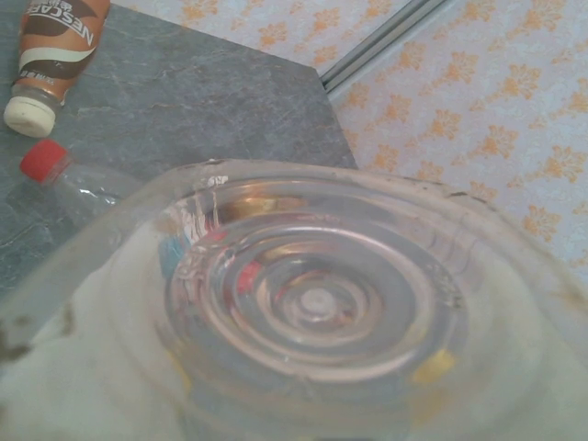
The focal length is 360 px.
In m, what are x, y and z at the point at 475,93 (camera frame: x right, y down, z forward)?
(0.306, -0.211, 0.591)

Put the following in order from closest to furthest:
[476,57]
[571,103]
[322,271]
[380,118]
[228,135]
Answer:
[322,271]
[228,135]
[571,103]
[476,57]
[380,118]

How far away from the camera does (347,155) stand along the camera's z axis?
674 mm

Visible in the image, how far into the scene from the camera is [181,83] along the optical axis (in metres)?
0.447

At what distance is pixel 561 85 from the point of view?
516 mm

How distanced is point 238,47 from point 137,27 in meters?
0.170

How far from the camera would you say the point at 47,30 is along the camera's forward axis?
294 mm

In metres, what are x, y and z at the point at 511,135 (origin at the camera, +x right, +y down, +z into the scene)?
(0.349, -0.135, 0.564)

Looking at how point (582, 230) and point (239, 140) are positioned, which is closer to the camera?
point (239, 140)

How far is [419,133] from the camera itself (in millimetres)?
660

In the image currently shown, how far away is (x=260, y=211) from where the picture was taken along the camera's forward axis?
20.1cm

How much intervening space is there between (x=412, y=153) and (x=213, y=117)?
387mm

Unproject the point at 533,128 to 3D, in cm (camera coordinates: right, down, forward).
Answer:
(37.1, -14.2, 54.4)

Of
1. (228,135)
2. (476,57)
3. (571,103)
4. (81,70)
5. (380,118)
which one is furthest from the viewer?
(380,118)

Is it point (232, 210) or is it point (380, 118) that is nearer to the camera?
point (232, 210)

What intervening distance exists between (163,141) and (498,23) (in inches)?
21.29

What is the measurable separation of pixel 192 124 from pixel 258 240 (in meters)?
0.287

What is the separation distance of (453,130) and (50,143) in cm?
58.9

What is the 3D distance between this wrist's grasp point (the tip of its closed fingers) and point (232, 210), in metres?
0.115

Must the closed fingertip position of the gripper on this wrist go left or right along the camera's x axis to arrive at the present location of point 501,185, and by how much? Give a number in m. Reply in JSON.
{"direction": "right", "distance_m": 0.341}

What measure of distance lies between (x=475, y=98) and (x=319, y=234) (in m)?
0.531

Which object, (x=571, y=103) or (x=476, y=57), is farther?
(x=476, y=57)

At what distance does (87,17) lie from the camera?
316 millimetres

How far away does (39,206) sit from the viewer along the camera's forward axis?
0.287 metres

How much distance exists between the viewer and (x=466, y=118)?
0.605 meters

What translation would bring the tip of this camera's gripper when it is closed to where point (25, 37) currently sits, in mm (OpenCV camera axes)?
(-218, -186, 200)
